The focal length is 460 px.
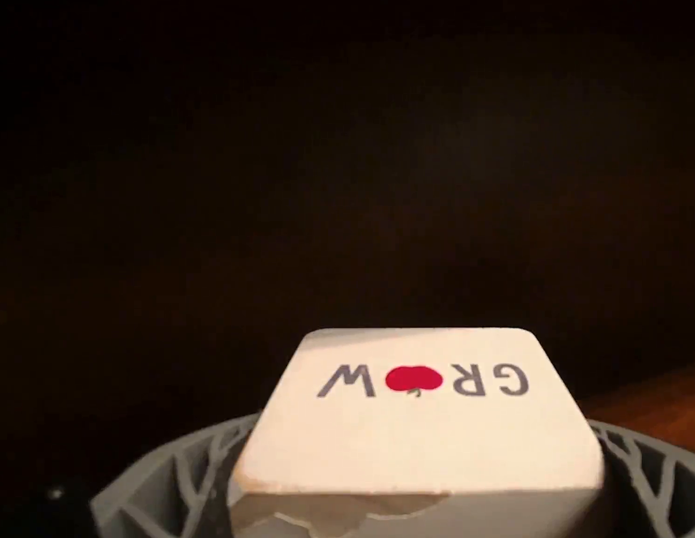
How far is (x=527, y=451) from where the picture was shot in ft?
0.263

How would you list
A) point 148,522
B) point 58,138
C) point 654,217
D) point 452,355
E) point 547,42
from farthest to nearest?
1. point 654,217
2. point 547,42
3. point 58,138
4. point 452,355
5. point 148,522

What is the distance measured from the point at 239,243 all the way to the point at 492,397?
10.06 inches

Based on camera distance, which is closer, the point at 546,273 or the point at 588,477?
the point at 588,477

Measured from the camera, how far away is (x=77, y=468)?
0.336 metres

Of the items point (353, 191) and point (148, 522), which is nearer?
point (148, 522)

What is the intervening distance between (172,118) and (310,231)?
0.115 m

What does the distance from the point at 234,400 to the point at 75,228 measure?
161 millimetres

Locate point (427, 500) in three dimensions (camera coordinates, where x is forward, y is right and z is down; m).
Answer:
(0.075, 0.013, 0.041)

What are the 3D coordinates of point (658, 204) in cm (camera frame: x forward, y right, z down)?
(36.1, 27.5, -6.2)

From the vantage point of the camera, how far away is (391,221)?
0.335 metres

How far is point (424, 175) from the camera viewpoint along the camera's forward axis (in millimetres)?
333

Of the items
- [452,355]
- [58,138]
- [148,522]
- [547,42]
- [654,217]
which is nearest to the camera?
[148,522]

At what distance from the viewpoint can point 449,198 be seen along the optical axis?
0.338 meters

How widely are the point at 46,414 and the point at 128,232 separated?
0.150 metres

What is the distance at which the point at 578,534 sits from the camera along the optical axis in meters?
0.073

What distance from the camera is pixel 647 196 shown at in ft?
1.177

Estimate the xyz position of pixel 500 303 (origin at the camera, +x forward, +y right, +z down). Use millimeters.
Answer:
(358, 123, 27)

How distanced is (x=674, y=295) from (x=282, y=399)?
1.394ft

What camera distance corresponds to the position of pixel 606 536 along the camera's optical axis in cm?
7.3

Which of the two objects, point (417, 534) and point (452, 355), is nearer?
point (417, 534)

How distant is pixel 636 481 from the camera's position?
0.067m

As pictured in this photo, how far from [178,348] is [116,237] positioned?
0.086m
